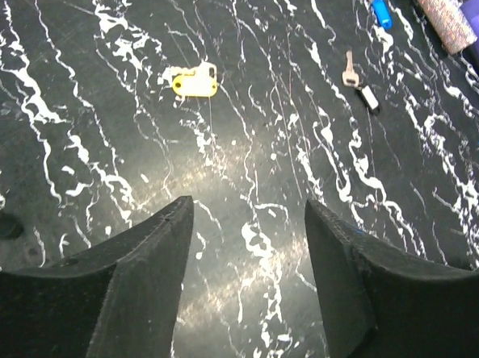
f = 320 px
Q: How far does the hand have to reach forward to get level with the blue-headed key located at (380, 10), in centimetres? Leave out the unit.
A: 39.1
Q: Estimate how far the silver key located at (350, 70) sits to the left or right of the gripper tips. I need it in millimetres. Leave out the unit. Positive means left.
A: -133
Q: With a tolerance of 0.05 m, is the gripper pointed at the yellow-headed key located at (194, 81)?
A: No.
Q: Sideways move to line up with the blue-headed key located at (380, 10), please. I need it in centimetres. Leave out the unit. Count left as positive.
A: -18.8
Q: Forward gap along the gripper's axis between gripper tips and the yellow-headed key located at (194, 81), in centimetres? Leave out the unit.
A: 21.6
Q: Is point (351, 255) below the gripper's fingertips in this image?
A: Yes.
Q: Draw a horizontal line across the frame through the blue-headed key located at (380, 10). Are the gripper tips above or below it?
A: Below.
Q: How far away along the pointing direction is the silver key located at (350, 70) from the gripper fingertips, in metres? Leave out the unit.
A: 0.291
